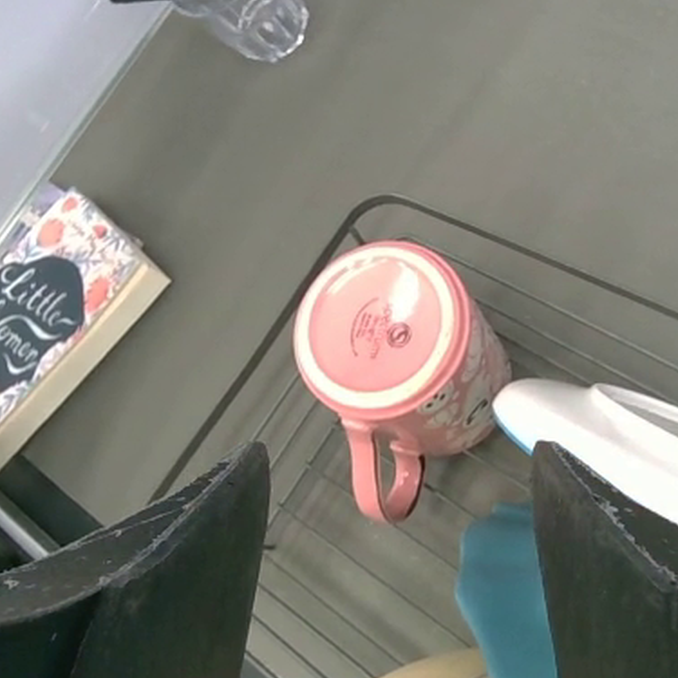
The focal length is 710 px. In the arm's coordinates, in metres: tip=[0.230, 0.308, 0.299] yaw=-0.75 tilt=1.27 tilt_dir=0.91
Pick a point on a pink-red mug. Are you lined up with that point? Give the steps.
Pink-red mug: at (395, 346)
Where the gripper would land if lowered vertically: (507, 544)
Gap right in the picture ≈ -0.046 m
Gap up in the picture ≈ 0.089 m
Picture right, in the arm's axes = (cos(yaw), sin(yaw)) = (cos(-0.75), sin(-0.75)) = (0.732, -0.682)
Picture up, in the arm's axes = (-sin(yaw), cos(yaw)) = (0.682, 0.732)
Move = gap right × picture right + gap up × picture up = -0.046 × (0.732, -0.682) + 0.089 × (0.682, 0.732) = (0.027, 0.097) m
New position = tip + move = (0.230, 0.308) + (0.027, 0.097) = (0.257, 0.405) m
Length of the move = √(0.027² + 0.097²) = 0.101 m
Lined up (within 0.02 m)? 0.101 ≥ 0.02, so no
